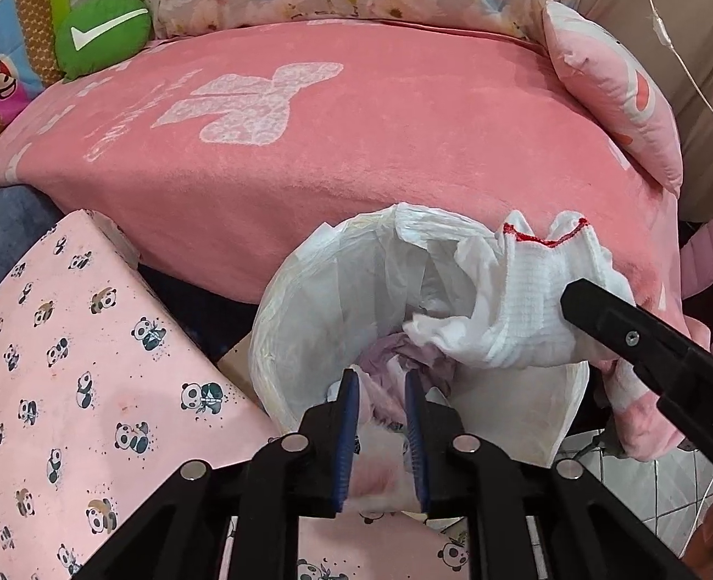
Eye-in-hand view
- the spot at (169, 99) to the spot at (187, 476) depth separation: 34.7 cm
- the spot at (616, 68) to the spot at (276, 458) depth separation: 25.7 cm
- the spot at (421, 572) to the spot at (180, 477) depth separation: 8.7 cm
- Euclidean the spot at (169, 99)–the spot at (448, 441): 57.4 cm
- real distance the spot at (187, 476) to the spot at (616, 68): 66.2 cm
